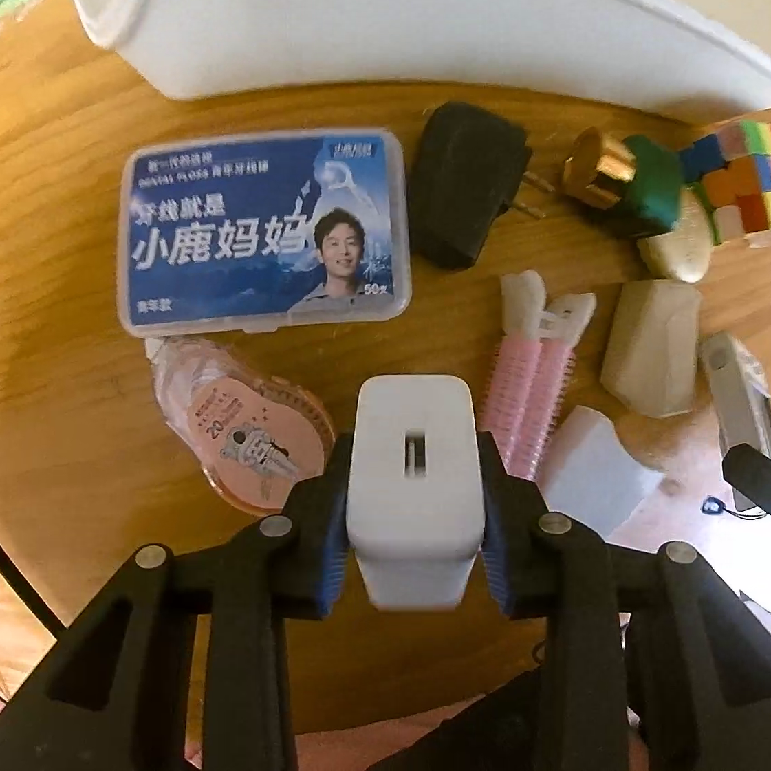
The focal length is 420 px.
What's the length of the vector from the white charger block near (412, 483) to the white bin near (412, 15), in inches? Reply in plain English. As the crow flies, the white charger block near (412, 483) to the white bin near (412, 15) is 5.1 inches.
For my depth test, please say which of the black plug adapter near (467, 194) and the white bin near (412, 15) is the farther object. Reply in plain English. Comparing how far the black plug adapter near (467, 194) and the white bin near (412, 15) are from the camera, the farther is the black plug adapter.
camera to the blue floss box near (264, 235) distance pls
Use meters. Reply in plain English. Looking through the camera, the blue floss box near (264, 235) is about 0.119 meters away.
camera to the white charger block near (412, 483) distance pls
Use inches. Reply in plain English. Relative to the camera, the white charger block near (412, 483) sits at a depth of 3.8 inches.
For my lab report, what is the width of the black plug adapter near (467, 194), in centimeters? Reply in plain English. The width across the black plug adapter near (467, 194) works out to 3.8 centimeters.
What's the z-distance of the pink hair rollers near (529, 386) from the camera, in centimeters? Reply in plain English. The pink hair rollers near (529, 386) sits 16.2 centimeters from the camera.
